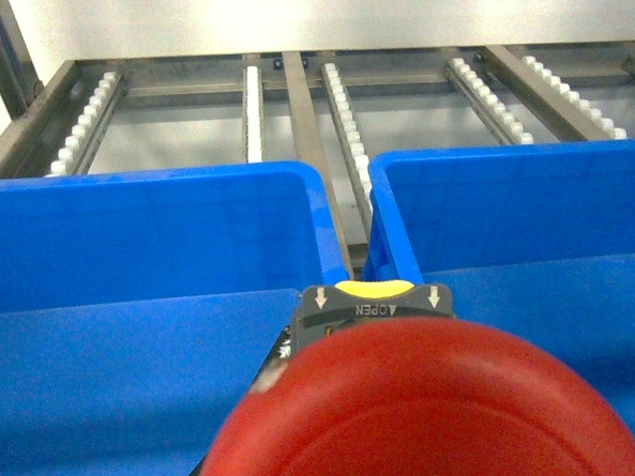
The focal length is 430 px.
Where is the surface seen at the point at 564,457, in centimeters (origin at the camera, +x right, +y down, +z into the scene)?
(3.8, 3.4, 6.5)

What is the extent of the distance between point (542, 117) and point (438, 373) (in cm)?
85.4

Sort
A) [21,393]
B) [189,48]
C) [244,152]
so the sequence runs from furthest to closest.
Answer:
[189,48], [244,152], [21,393]

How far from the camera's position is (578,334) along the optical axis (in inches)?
17.31

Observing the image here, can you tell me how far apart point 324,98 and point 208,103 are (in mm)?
247

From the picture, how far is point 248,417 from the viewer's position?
0.071m

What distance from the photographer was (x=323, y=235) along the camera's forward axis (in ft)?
1.020

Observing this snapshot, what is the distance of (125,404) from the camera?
0.382 m

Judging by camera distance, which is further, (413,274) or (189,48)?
(189,48)

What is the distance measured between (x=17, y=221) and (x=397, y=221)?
0.315 m

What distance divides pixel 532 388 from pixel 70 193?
1.230ft

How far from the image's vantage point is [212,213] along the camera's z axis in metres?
0.383

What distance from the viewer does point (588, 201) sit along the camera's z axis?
439 millimetres

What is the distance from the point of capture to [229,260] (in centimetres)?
42.5

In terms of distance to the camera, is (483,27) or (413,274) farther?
(483,27)

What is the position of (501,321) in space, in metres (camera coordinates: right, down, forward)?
(0.191, 0.087, 0.446)

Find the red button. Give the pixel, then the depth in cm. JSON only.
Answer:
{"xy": [421, 416], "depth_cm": 6.8}

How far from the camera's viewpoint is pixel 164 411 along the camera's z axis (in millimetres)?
377
